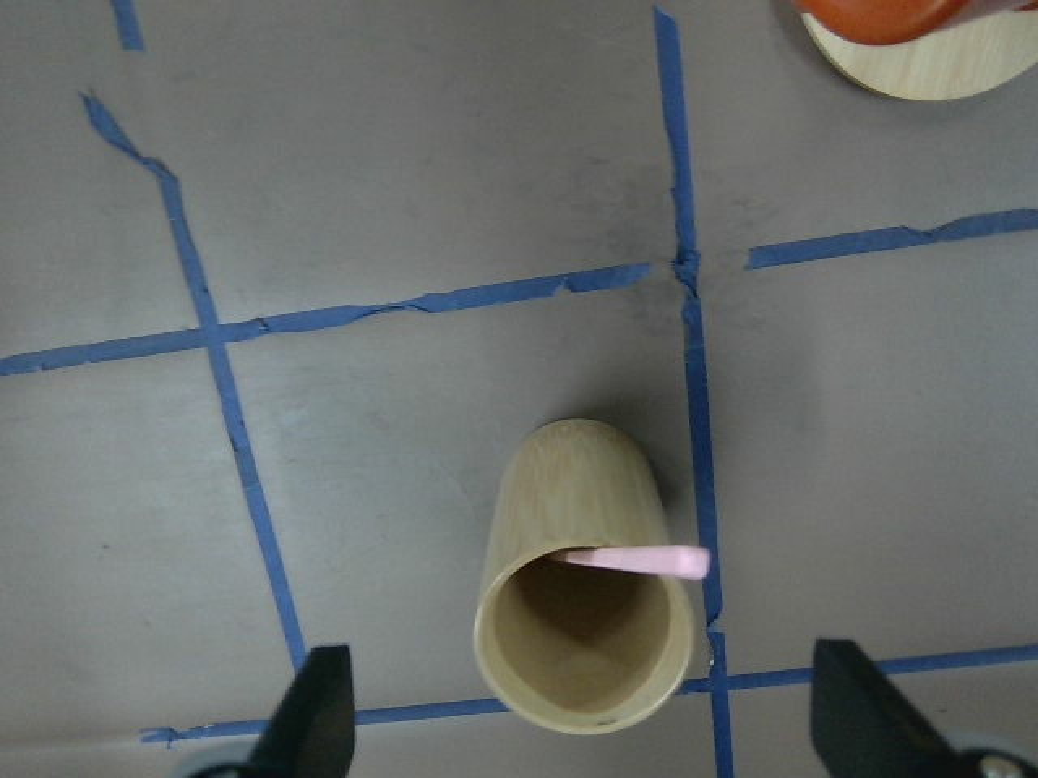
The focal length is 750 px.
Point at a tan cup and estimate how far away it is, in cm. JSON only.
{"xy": [581, 647], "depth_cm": 32.8}
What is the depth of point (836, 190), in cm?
34.4
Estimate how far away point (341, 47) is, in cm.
33.5
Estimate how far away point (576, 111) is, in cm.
33.9
